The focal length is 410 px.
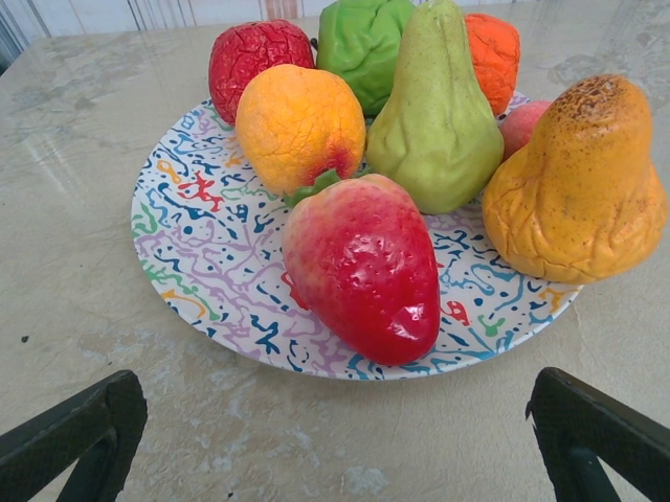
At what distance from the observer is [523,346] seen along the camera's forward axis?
0.172 meters

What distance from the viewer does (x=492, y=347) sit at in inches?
6.20

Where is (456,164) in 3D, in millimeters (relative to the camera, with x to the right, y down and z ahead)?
(55, -36, 177)

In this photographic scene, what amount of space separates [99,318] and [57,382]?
0.103 ft

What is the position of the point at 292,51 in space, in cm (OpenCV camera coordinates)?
(-2.1, -10.8, 22.4)

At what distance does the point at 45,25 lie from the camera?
0.390 meters

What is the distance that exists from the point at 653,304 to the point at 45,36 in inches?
20.87

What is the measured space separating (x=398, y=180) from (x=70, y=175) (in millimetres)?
211

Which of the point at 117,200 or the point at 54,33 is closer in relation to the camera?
the point at 117,200

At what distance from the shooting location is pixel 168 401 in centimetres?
16.4

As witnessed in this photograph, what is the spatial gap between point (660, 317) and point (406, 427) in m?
0.124

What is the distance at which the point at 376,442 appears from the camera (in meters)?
0.151

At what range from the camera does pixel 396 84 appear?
18.2 cm

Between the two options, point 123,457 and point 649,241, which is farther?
point 649,241

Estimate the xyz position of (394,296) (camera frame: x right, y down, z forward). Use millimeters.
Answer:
(22, 17, 143)

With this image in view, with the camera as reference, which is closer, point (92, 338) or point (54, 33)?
point (92, 338)

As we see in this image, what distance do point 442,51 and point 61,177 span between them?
23.9cm

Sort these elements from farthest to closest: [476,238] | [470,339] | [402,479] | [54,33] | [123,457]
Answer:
[54,33]
[476,238]
[470,339]
[402,479]
[123,457]

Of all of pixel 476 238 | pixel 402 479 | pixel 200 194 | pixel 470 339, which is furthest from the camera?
pixel 200 194

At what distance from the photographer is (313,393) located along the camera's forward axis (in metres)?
0.163

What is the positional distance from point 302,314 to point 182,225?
85mm

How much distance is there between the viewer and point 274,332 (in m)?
0.171

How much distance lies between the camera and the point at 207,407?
0.162 metres
